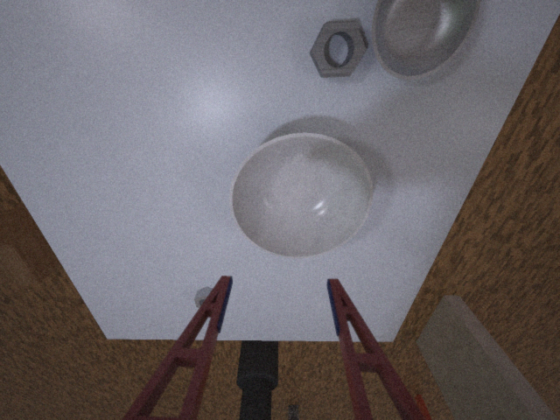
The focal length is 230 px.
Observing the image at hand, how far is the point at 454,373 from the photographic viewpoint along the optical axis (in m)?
1.570

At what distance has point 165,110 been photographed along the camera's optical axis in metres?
0.234

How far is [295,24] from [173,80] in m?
0.121

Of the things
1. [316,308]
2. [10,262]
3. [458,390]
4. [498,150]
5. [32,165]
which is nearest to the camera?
[32,165]

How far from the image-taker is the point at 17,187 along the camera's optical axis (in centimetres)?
27.6

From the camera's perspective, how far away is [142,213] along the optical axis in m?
0.296

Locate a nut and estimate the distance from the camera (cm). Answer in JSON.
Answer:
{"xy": [353, 46], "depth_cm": 19.4}

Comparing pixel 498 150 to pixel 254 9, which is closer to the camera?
pixel 254 9

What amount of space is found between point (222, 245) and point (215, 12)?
251mm

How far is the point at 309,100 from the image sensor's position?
9.05 inches

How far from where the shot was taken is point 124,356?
6.828 feet

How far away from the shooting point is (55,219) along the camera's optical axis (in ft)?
0.981

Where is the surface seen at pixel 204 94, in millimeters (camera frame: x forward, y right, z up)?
(227, -74, 112)

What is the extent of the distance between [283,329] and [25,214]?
1283 mm

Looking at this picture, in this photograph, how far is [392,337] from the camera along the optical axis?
44.5 cm

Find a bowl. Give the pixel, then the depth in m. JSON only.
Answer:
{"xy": [301, 195], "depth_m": 0.280}

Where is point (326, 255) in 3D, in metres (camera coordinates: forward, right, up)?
(0.336, 0.067, -0.066)

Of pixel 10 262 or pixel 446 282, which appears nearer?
pixel 10 262

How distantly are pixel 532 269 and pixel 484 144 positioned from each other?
2.022m
